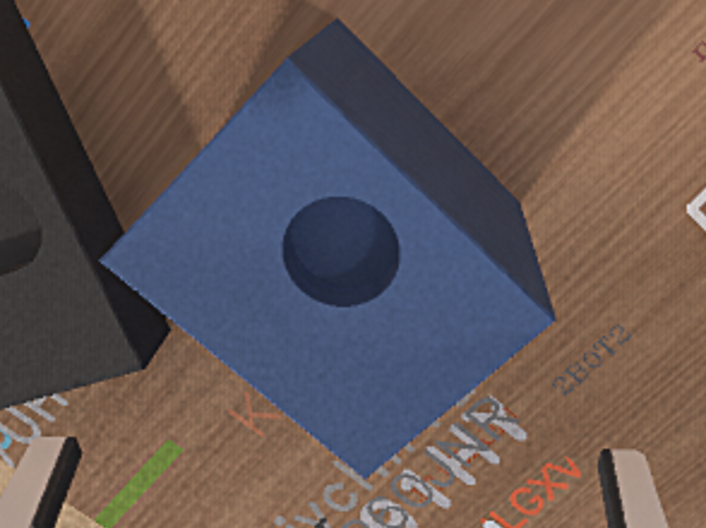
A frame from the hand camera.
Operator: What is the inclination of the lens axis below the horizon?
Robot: 67°.
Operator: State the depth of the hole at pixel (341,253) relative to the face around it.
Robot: 0.4in.
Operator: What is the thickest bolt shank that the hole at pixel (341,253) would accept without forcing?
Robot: 0.8in.
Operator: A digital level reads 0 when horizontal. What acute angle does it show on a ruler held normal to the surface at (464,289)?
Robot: 90°.
